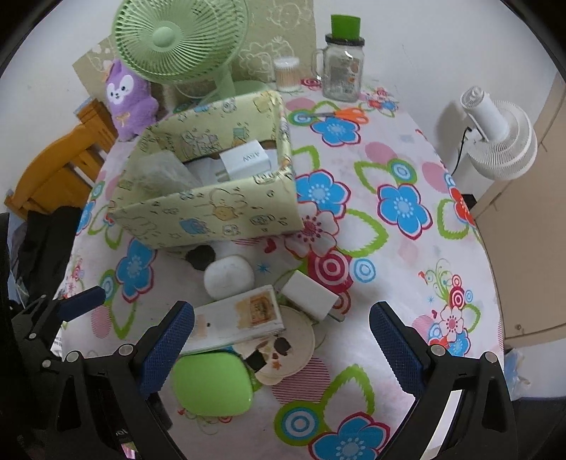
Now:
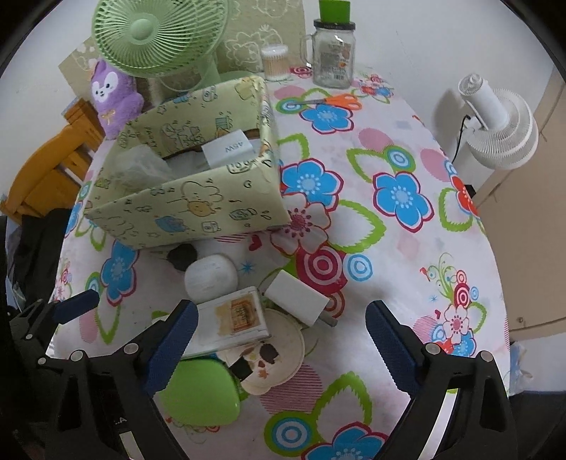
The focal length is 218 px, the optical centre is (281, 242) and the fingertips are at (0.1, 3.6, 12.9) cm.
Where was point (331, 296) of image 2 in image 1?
[338, 295]
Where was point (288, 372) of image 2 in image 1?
[299, 363]
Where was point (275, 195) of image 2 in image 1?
[293, 204]
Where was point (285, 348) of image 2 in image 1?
[297, 341]
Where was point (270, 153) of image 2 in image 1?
[290, 167]
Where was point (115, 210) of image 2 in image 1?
[141, 211]
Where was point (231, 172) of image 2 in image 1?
[257, 182]
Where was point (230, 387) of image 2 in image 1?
[244, 378]
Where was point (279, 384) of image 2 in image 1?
[290, 375]
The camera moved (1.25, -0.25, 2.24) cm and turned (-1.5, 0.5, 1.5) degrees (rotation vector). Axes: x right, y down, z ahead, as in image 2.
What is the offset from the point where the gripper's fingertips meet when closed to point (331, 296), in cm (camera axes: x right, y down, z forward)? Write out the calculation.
Same point in image 1: (338, 295)
Lens distortion: small
Without the rotation = (338, 295) rotated by (1.5, -0.5, -1.5) degrees = (337, 287)
Disparity in y = 287 − 296 = -9 px, too small to triangulate
Depth by eye ≈ 19.5 cm
Right of the camera ≈ 4.6 cm
Down from the camera ≈ 5.0 cm
From the fingertips = (right, down, depth) − fingertips = (4.6, 5.0, 19.5) − (0.1, 3.6, 12.9) = (4.5, 1.4, 6.6) cm
Between the fingers? no
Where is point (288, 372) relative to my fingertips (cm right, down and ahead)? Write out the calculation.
Same point in image 1: (299, 363)
Lens distortion: too large to triangulate
Depth by eye ≈ 16.4 cm
Right of the camera ≈ 0.7 cm
Down from the camera ≈ 11.2 cm
From the fingertips = (right, down, depth) − fingertips = (0.7, 11.2, 16.4) − (0.1, 3.6, 12.9) = (0.6, 7.6, 3.5) cm
Between the fingers? no
